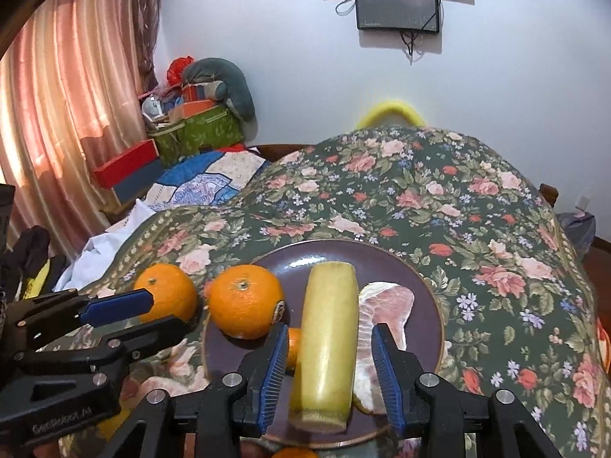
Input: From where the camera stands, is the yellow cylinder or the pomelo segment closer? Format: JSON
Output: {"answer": "yellow cylinder"}
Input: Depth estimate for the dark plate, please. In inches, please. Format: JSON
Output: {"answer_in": 10}
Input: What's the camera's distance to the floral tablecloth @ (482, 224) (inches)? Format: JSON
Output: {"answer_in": 13}
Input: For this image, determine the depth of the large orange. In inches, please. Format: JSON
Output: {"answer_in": 8}
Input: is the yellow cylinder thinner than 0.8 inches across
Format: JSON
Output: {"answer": false}
